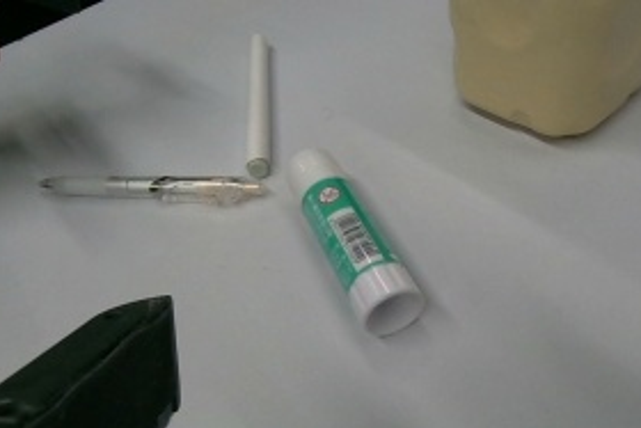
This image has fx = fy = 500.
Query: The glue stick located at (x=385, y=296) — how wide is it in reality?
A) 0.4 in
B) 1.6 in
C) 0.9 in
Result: C
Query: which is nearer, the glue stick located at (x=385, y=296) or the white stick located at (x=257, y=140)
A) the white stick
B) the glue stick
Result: B
